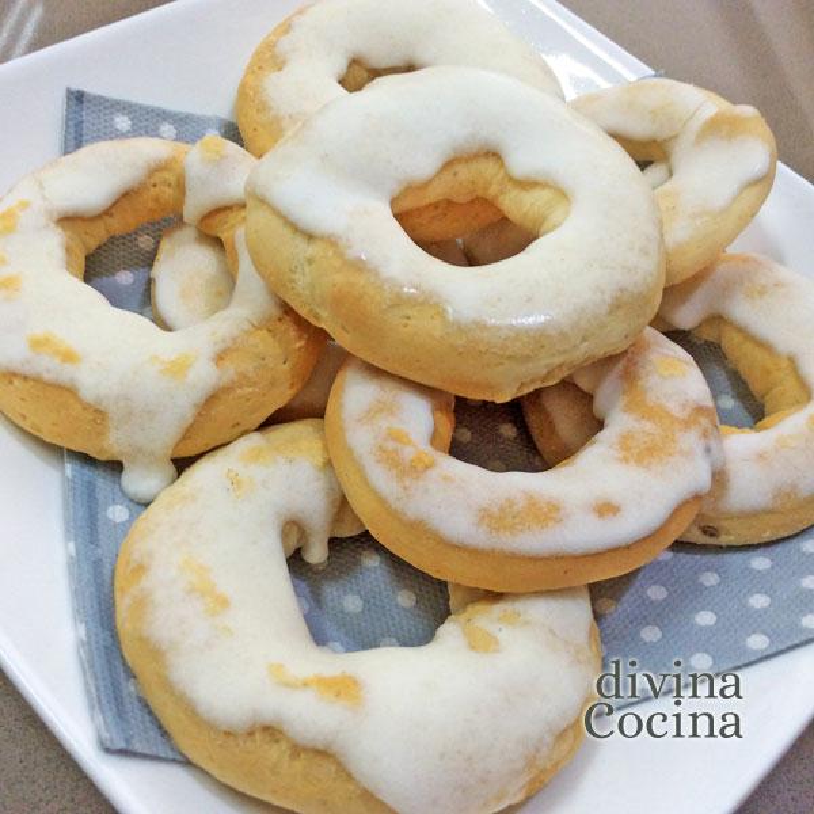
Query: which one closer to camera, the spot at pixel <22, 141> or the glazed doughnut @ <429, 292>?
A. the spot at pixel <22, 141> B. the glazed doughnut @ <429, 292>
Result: B
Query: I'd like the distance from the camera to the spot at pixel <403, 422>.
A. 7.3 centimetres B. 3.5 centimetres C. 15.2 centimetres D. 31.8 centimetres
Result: D
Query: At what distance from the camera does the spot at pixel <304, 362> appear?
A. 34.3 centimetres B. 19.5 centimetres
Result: A
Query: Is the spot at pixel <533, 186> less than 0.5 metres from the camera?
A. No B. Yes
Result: B
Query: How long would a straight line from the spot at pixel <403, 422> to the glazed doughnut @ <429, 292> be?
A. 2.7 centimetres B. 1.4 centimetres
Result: A
